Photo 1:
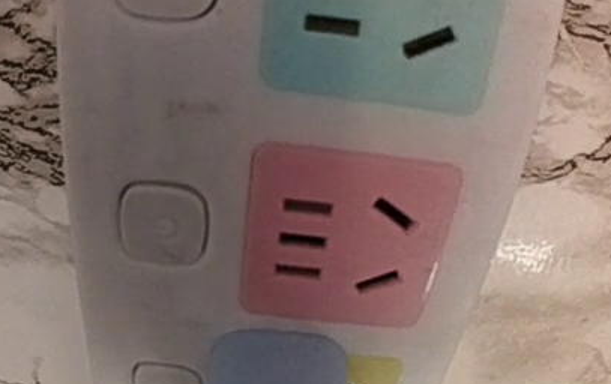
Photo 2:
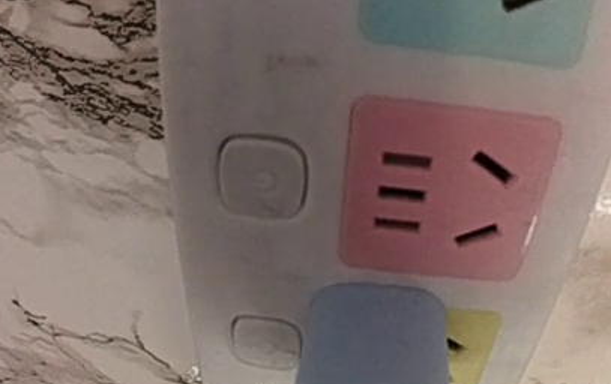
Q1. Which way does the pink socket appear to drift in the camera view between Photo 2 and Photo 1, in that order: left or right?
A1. Left.

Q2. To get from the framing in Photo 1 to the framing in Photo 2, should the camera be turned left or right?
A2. Left.

